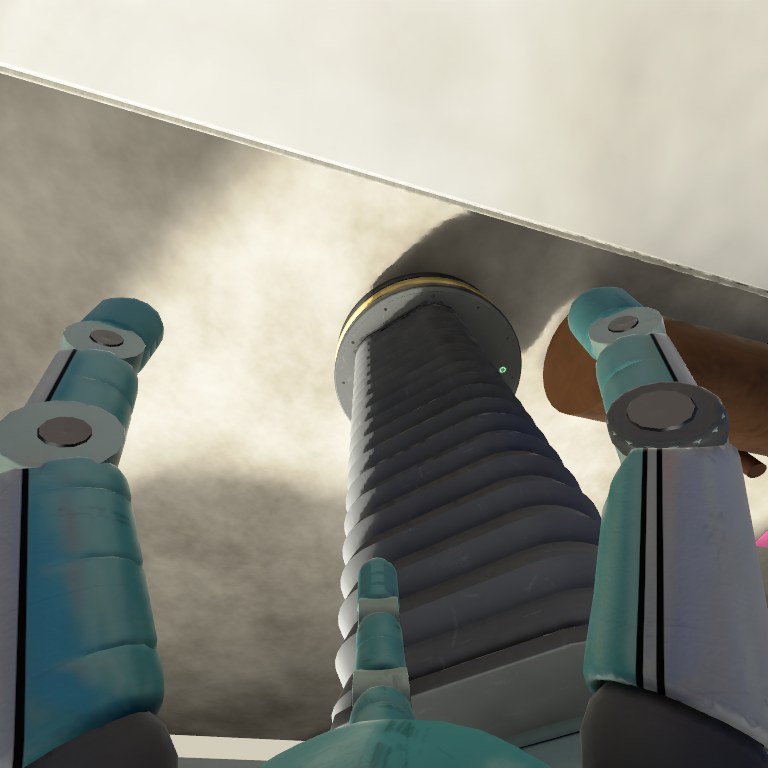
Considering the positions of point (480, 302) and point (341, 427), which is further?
point (341, 427)

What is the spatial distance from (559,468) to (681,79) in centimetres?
36.3

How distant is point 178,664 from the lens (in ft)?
7.211

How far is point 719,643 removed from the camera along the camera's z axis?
4.2 centimetres

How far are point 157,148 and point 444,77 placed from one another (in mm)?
1026

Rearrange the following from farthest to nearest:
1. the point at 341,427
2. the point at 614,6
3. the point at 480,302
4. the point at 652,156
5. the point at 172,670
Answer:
the point at 172,670 > the point at 341,427 > the point at 480,302 > the point at 652,156 > the point at 614,6

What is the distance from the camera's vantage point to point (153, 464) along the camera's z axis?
4.849 feet

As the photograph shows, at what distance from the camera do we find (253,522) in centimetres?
165.8

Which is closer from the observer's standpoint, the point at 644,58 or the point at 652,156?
the point at 644,58

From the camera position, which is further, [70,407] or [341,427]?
[341,427]

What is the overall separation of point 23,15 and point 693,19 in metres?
0.490

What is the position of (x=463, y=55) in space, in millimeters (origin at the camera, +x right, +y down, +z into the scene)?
(61, -252, 281)

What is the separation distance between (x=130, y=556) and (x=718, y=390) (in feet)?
4.403

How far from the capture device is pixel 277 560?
70.42 inches

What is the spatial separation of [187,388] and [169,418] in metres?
0.160

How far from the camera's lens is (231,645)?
2.125 metres

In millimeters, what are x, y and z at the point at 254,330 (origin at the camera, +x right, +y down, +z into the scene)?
(-434, -179, 1229)

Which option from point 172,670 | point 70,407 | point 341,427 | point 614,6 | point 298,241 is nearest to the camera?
point 70,407

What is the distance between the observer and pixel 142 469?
1.487m

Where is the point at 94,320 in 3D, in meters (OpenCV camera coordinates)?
(-0.073, -0.016, 0.092)

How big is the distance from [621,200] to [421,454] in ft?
1.152

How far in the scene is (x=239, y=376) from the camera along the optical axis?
51.49 inches

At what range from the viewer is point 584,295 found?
0.112 metres
